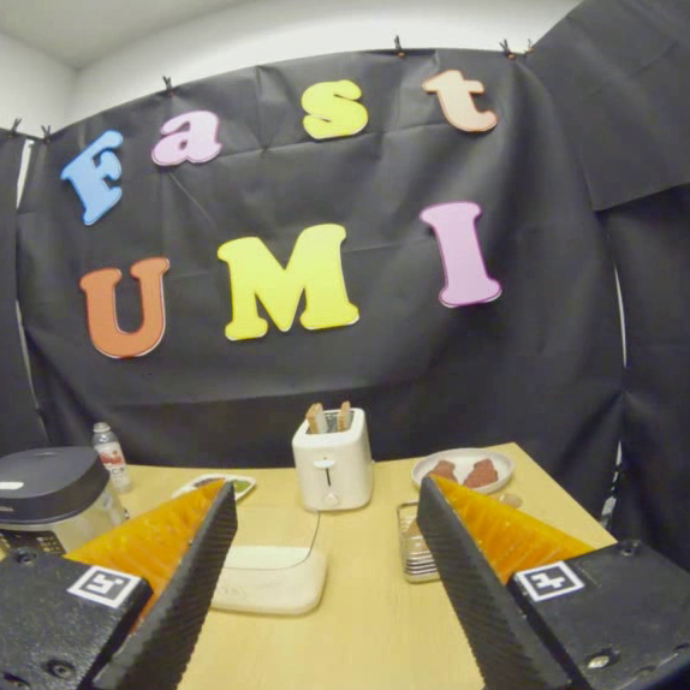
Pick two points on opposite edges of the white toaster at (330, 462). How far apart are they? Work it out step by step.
Actual size ≈ 13.3 cm
Edges: (296, 468), (371, 455)
Size in pixels = √((371 − 296)² + (468 − 455)²) = 76 px
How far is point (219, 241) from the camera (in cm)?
100.2
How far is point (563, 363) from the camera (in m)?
0.86
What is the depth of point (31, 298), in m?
0.97
